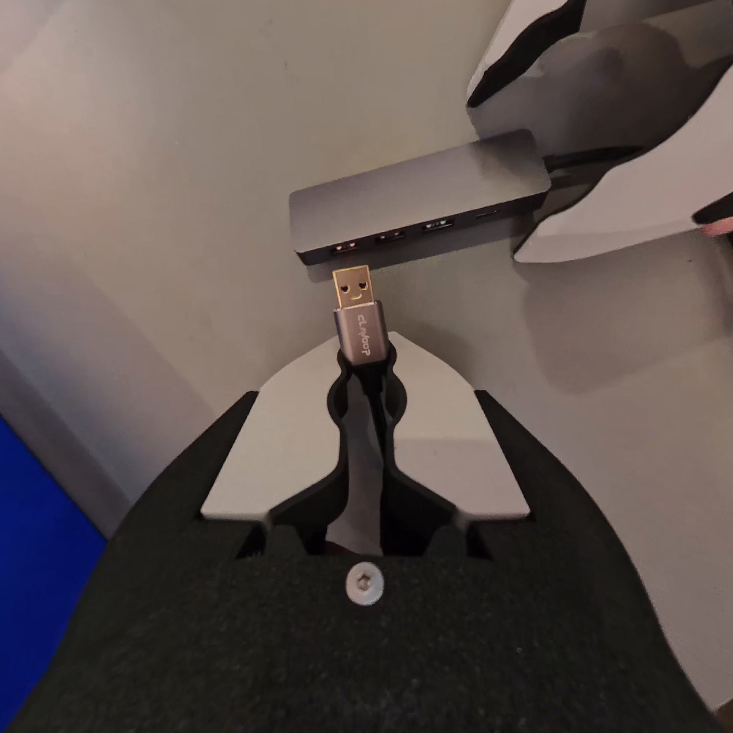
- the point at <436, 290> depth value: 6 in
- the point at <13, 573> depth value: 5 in
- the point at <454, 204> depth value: 5 in
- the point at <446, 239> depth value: 5 in
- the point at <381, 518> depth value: 6 in
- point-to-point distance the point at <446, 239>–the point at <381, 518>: 5 in
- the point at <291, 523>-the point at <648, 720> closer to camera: the point at <648, 720>
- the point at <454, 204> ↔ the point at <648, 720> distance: 5 in
